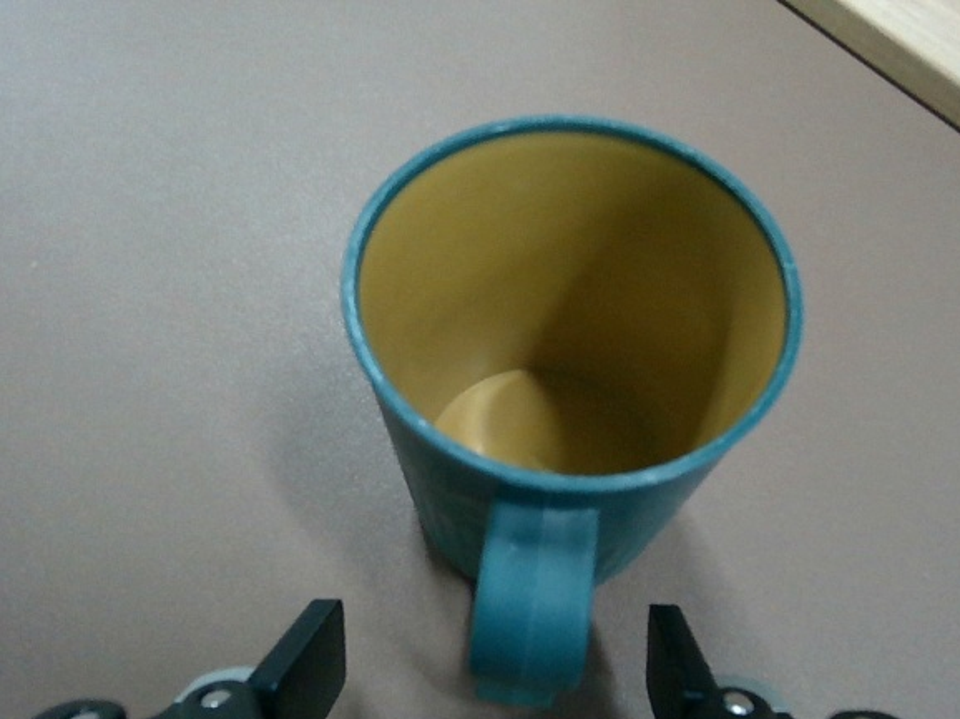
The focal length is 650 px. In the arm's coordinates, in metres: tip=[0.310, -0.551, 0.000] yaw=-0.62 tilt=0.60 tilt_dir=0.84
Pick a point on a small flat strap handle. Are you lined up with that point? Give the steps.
Small flat strap handle: at (532, 600)
Spot straight below the gripper: (496, 649)
Offset right in the image ≈ 0.005 m
Offset up in the image ≈ -0.004 m
Image right, in the arm's axes = (cos(yaw), sin(yaw)) = (cos(-0.62), sin(-0.62)) = (0.814, -0.581)
Image up, in the arm's axes = (-sin(yaw), cos(yaw)) = (0.581, 0.814)
Move = offset right × image right + offset up × image up = 0.005 × (0.814, -0.581) + (-0.004) × (0.581, 0.814) = (0.002, -0.006) m
New position = tip + move = (0.310, -0.551) + (0.002, -0.006) = (0.312, -0.557) m
Length of the move = √(0.002² + (-0.006)²) = 0.006 m
Lined up (within 0.02 m)? 0.006 < 0.02, so yes
